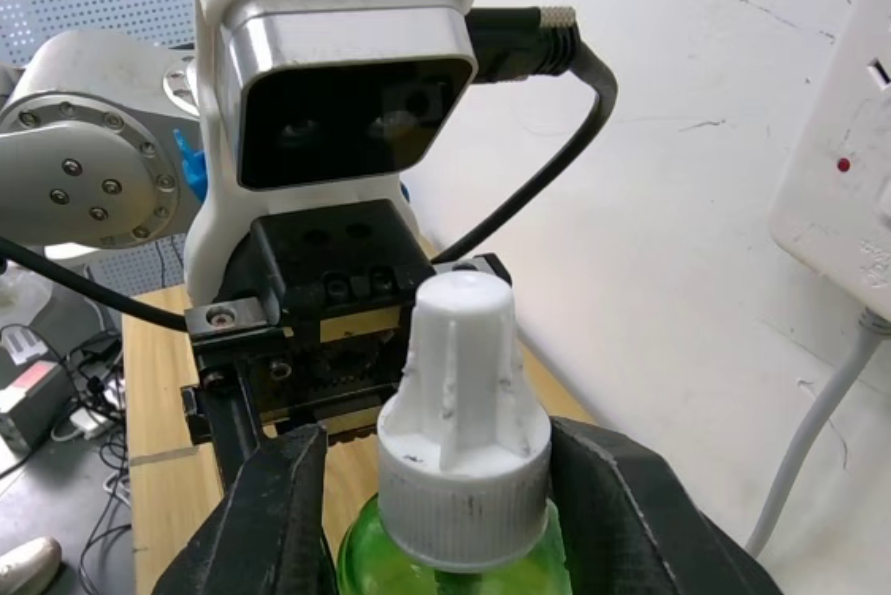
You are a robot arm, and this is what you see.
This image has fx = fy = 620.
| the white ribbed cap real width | 2.6 centimetres |
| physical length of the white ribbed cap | 4.6 centimetres |
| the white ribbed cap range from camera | 8.9 centimetres |
